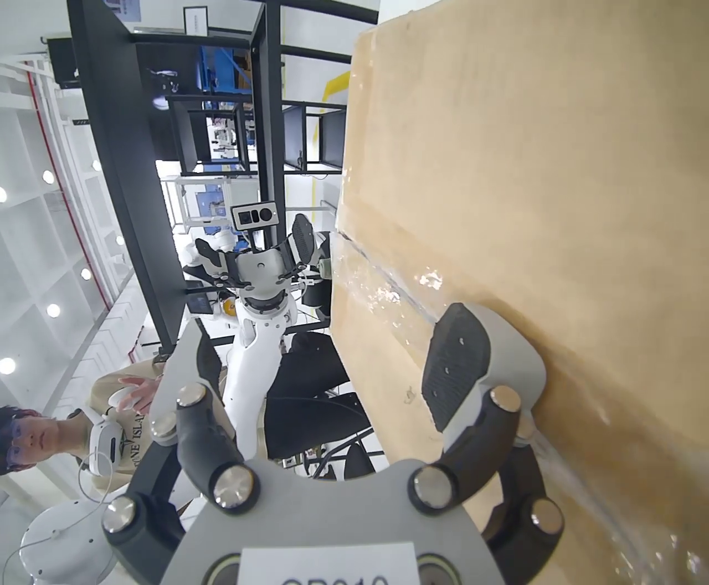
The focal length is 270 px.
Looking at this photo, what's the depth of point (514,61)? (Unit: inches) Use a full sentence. Measured from the camera, point (514,61) is 2.9 inches away.
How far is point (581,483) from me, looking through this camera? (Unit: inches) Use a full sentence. Relative to the camera, point (581,483) sits at a depth of 3.0 inches.
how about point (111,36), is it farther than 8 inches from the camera Yep.
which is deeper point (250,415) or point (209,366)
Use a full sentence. Between point (209,366) and point (250,415), the one that lies farther from the camera is point (250,415).
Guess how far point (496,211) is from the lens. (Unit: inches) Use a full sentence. From where the picture was taken, point (496,211) is about 3.6 inches away.
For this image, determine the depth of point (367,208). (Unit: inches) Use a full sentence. In this image, the depth of point (367,208) is roughly 6.7 inches.
